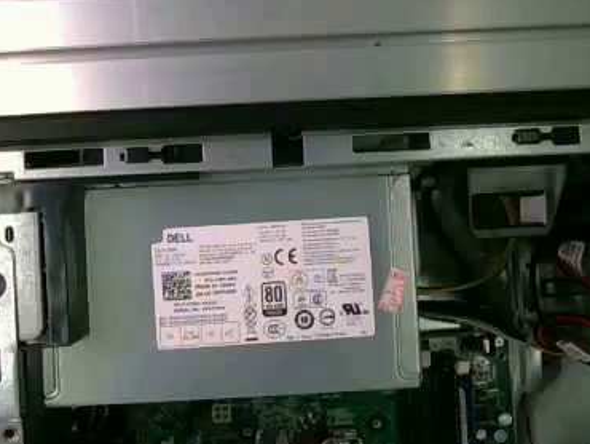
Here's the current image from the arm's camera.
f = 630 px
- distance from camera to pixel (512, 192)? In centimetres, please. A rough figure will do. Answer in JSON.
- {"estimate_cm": 24}
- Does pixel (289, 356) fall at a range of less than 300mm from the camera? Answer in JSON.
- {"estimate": true}
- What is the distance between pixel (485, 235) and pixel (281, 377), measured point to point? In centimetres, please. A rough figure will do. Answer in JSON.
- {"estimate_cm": 9}
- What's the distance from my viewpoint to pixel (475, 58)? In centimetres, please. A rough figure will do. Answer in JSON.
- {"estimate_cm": 39}
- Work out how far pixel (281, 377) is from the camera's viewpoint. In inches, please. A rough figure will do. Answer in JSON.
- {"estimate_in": 9}
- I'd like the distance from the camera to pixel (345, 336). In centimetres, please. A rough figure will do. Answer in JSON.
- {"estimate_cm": 23}
